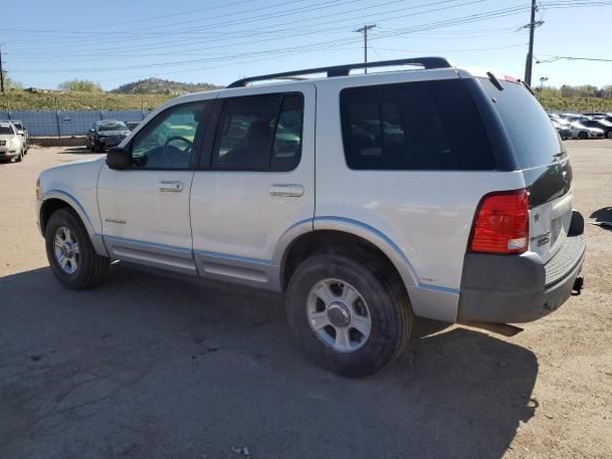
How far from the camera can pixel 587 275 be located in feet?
17.8

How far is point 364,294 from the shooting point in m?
3.31

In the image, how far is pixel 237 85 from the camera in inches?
168

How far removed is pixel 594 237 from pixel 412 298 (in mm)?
5054

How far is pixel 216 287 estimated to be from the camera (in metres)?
4.25

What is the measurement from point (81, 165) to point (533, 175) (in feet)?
13.4

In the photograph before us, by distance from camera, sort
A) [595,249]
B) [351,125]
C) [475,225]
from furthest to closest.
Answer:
[595,249]
[351,125]
[475,225]

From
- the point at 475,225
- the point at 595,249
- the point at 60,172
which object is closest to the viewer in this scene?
the point at 475,225

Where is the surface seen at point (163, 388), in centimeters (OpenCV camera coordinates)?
(-94, 104, 337)

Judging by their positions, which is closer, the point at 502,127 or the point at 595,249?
the point at 502,127

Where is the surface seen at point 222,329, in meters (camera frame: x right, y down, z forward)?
(-0.70, 0.84, 4.31)

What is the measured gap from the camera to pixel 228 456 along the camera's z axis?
8.81 feet

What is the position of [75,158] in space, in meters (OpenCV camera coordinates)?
(-10.48, -3.25, 23.25)

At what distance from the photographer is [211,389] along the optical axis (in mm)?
3350

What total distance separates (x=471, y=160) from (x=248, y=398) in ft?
6.49

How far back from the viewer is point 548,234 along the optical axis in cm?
316

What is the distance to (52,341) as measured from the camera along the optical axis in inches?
160

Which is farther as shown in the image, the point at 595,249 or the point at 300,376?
the point at 595,249

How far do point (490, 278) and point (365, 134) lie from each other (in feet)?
3.94

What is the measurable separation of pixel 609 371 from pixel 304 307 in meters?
2.12

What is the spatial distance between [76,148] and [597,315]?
32711 mm

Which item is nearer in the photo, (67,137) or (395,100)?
(395,100)

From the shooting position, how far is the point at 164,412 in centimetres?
309
